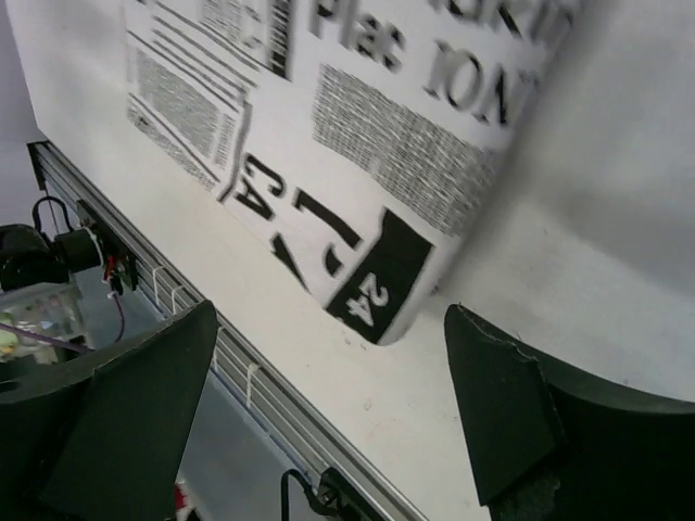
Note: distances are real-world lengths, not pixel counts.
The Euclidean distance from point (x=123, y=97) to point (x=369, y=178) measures 37.9cm.
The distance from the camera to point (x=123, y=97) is 44.2cm.
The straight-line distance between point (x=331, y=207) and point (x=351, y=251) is 2.4cm.
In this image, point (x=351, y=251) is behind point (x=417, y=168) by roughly 3.8cm.
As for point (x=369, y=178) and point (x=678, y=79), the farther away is point (x=369, y=178).
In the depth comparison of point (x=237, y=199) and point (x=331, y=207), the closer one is point (x=331, y=207).
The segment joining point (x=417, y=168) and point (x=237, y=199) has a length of 14.4cm.
